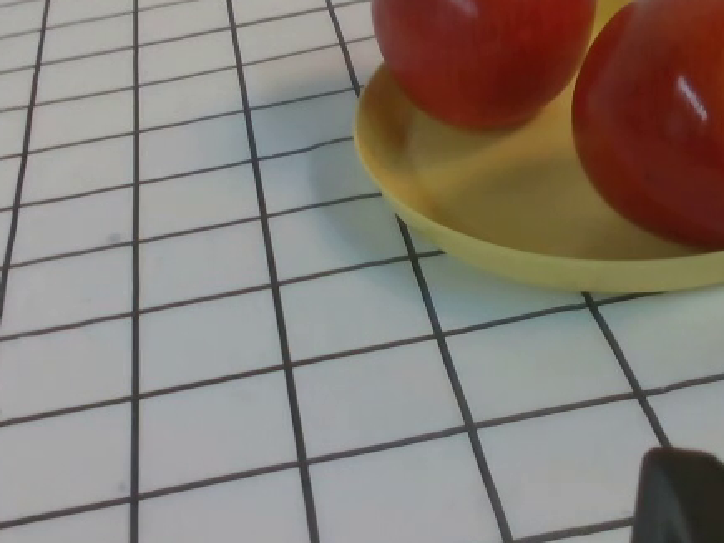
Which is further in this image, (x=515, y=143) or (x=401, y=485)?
(x=515, y=143)

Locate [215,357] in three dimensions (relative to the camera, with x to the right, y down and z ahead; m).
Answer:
(-0.046, 0.027, 0.309)

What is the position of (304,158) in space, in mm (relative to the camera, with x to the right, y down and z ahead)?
(-22, -43, 385)

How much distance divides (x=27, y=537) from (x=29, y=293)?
0.345 ft

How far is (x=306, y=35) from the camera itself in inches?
18.18

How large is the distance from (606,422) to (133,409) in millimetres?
136

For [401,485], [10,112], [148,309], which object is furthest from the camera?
[10,112]

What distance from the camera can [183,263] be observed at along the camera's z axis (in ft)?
1.137

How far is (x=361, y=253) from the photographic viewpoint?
0.338 metres

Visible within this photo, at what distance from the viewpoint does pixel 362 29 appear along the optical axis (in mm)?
458

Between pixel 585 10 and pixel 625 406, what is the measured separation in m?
0.146

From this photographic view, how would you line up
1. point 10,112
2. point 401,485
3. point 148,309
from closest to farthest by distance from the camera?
point 401,485 < point 148,309 < point 10,112

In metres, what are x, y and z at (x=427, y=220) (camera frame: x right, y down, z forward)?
(0.020, -0.016, 0.314)

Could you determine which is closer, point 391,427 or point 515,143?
point 391,427

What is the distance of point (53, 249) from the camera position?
0.363 m

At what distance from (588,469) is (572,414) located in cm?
1.9

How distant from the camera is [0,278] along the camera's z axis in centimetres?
35.4

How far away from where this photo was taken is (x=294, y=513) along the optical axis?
26.0 cm

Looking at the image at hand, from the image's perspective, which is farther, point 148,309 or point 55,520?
point 148,309

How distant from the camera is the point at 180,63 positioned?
45.8cm

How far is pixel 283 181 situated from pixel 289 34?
0.385 ft

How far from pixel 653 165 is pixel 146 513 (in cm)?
16.8

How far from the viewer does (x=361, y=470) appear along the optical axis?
26.8 cm
